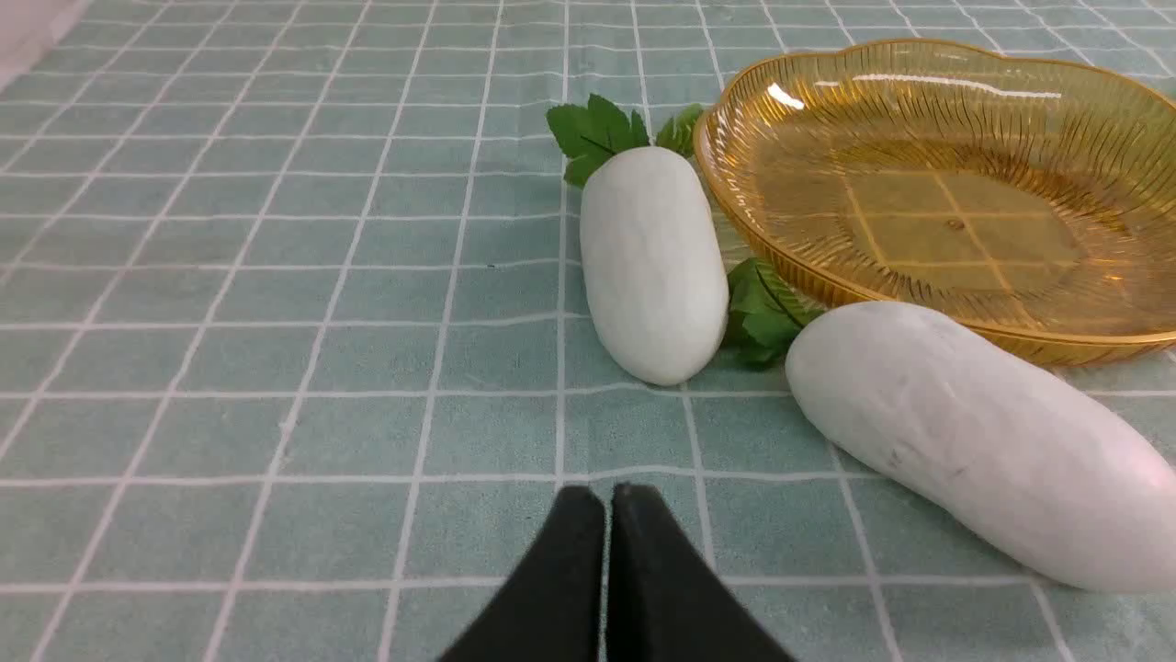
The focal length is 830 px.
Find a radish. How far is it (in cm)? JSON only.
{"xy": [957, 419], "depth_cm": 23.5}
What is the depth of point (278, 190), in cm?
39.9
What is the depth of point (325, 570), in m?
0.242
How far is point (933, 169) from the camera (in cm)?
41.2
